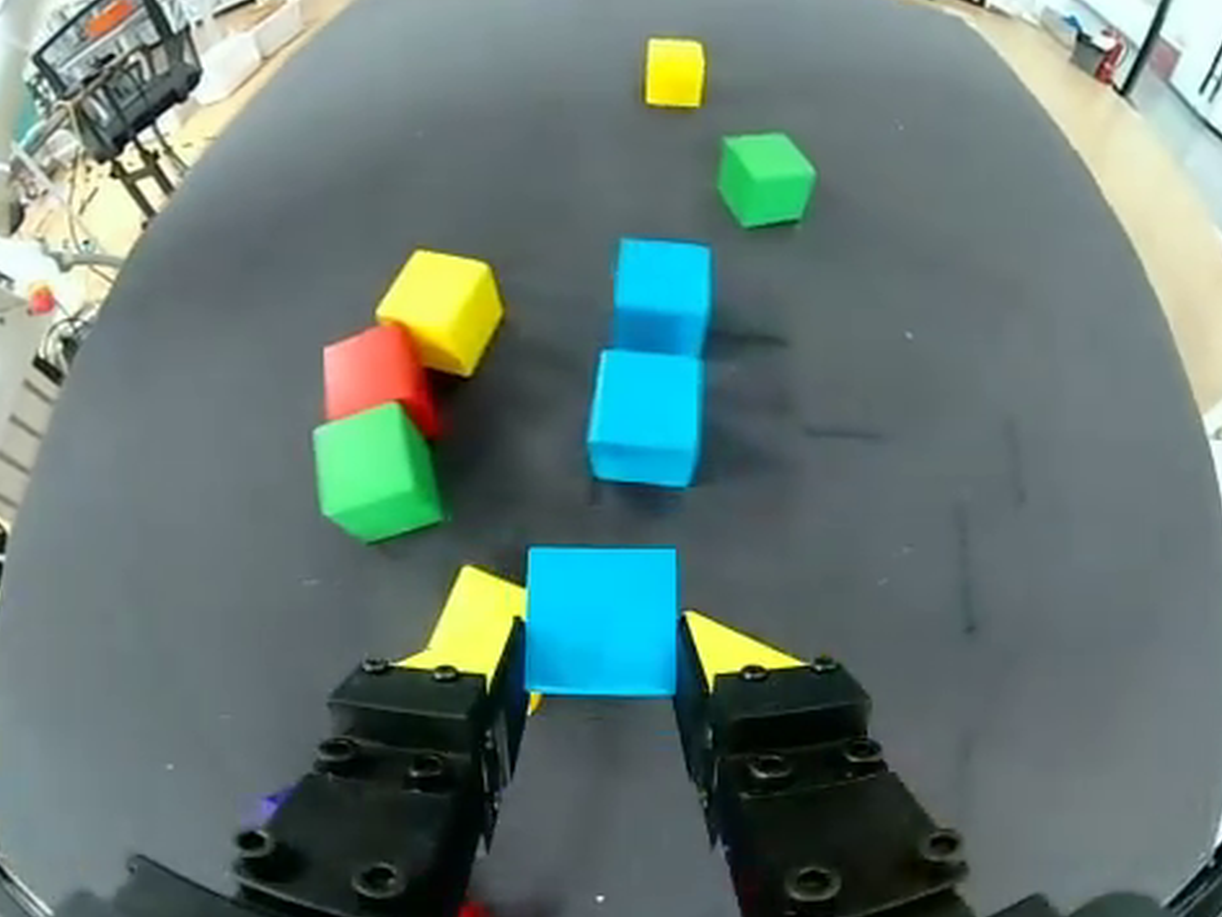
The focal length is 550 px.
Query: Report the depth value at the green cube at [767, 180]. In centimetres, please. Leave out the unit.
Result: 20.3
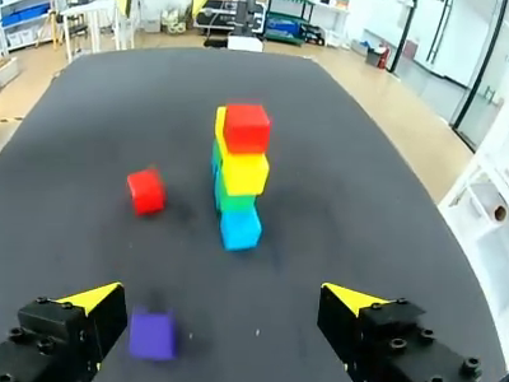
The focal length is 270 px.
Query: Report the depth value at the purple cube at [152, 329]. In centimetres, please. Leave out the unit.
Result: 16.6
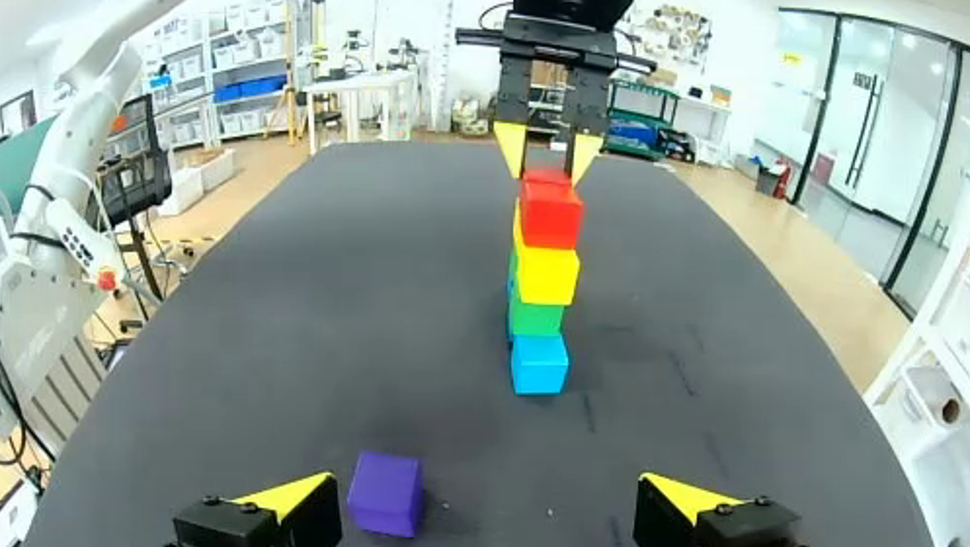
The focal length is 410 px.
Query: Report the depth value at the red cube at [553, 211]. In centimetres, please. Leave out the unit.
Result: 22.1
